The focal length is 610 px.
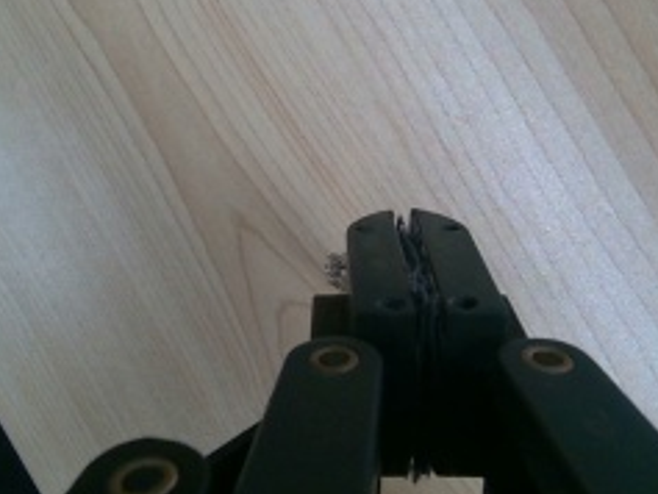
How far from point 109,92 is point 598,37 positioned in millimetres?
154

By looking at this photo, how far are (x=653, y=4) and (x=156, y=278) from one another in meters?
0.177

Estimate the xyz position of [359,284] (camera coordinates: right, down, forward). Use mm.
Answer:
(5, 5, 90)

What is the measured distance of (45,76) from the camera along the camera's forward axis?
0.193m

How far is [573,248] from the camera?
0.184m

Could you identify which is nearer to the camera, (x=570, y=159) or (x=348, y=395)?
(x=348, y=395)

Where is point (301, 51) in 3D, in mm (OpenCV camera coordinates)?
(-9, -61, 187)

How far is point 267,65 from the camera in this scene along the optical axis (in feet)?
0.618

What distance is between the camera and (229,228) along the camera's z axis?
0.191m

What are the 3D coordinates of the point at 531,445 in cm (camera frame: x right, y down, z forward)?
(2.1, 2.0, 6.2)

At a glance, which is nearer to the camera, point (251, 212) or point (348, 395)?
point (348, 395)

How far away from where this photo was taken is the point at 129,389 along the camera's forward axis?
0.640 ft

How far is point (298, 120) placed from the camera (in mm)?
188

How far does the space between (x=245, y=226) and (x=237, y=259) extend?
1.1 cm

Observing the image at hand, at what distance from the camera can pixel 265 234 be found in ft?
0.624

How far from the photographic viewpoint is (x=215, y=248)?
19.2 centimetres

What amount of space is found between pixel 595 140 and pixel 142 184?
0.466 ft

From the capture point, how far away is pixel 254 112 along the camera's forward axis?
0.621ft

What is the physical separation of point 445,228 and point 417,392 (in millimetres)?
43

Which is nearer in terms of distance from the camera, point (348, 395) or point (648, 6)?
point (348, 395)

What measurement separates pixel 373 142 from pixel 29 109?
110 mm
